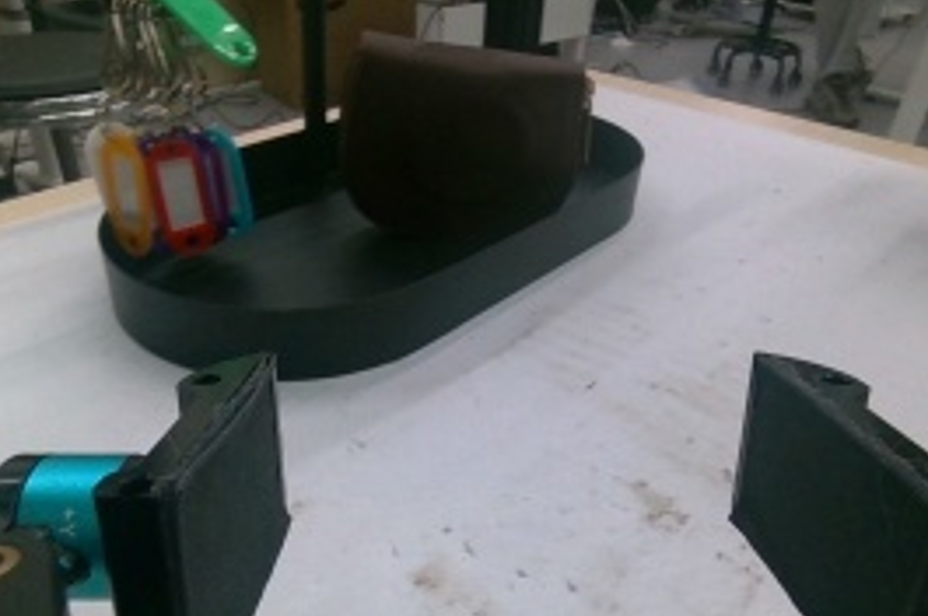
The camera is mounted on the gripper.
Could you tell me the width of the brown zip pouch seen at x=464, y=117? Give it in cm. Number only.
11.0

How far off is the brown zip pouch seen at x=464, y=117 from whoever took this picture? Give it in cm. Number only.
32.6

